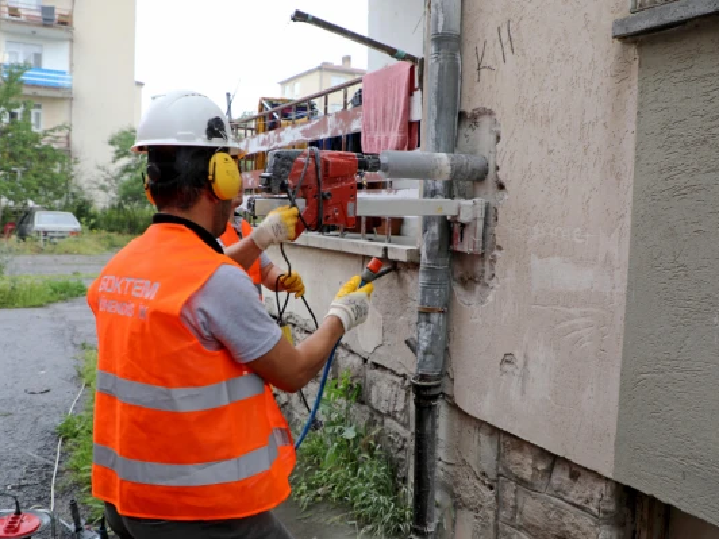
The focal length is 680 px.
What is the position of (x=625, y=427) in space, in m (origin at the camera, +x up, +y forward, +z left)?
(-0.51, 2.20, -0.85)

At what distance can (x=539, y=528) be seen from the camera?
2595 mm

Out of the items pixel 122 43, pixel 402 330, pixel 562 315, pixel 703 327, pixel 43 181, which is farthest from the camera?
pixel 122 43

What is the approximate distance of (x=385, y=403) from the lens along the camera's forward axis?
3.65 m

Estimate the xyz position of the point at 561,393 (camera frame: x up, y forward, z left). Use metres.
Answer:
(-0.45, 2.45, -0.72)

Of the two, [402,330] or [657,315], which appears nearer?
[657,315]

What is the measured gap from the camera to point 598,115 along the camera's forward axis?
2269 mm

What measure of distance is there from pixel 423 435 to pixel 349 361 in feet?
3.78

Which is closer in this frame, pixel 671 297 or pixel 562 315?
pixel 671 297

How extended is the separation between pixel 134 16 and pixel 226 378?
35213 mm

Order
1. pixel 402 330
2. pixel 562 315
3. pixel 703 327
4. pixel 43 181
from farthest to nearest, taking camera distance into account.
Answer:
pixel 43 181, pixel 402 330, pixel 562 315, pixel 703 327

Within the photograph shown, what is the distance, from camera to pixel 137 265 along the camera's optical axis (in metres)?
1.94

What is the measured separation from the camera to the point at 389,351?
11.6ft

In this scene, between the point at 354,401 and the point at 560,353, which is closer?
the point at 560,353

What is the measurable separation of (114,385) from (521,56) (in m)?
1.90

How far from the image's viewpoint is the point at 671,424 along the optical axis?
206cm

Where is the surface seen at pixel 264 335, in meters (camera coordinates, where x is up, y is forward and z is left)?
(-0.18, 1.86, 0.26)

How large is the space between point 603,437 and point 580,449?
122 millimetres

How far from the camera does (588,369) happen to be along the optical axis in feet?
7.65

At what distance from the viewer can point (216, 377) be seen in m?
1.84

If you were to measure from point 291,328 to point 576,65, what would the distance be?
3140 millimetres

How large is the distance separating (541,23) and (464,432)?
1729 mm

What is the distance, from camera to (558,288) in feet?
8.07
